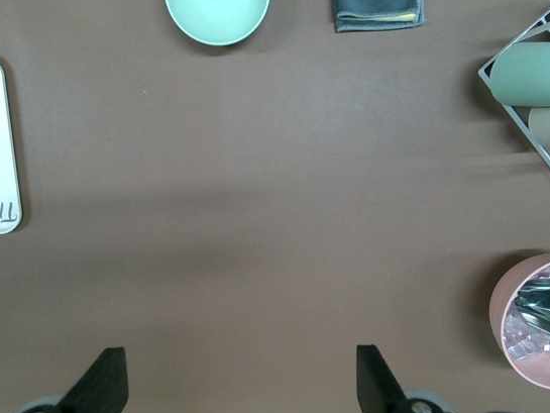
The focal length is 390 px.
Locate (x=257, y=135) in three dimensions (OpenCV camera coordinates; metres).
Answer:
(-0.026, -0.104, 0.576)

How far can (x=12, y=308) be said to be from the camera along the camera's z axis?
0.62 meters

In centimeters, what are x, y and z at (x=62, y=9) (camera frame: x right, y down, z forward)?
(-30.2, -27.9, 54.5)

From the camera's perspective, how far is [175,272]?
610 mm

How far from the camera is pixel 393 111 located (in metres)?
0.57

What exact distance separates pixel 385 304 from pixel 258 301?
201 mm

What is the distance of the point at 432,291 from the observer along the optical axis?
2.028ft

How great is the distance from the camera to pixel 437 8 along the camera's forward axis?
0.55 m

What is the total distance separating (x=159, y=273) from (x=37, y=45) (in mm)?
376

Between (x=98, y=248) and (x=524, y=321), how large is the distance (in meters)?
0.66

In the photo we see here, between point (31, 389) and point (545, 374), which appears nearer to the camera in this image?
point (545, 374)

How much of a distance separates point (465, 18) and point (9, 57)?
0.65 m

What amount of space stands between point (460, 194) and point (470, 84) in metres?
0.16

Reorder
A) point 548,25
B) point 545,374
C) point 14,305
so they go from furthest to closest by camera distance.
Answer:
point 14,305 → point 545,374 → point 548,25

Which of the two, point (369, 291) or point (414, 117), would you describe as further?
point (369, 291)

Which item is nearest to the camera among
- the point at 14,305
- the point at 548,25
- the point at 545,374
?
the point at 548,25

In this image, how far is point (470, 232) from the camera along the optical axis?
602mm

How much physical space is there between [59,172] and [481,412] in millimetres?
787

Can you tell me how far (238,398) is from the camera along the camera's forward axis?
0.65m

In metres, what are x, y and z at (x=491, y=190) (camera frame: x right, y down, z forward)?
(0.327, -0.024, 0.591)

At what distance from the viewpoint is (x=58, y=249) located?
603 mm

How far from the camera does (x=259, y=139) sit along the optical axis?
0.58 metres

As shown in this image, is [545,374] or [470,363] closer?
[545,374]
